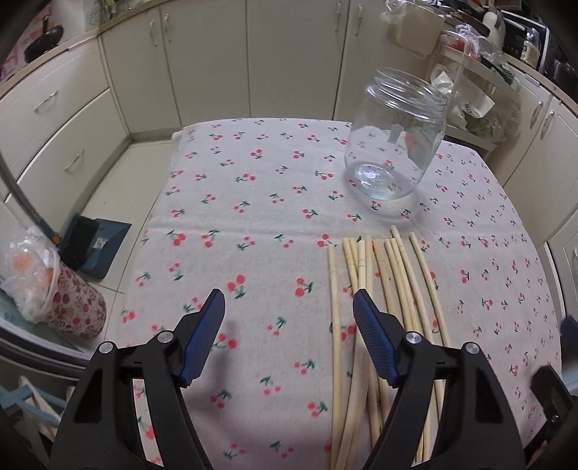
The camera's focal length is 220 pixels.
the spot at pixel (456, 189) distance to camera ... 22.9 cm
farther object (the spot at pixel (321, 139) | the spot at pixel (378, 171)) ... the spot at pixel (321, 139)
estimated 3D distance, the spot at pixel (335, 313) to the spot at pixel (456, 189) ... 24.1 cm
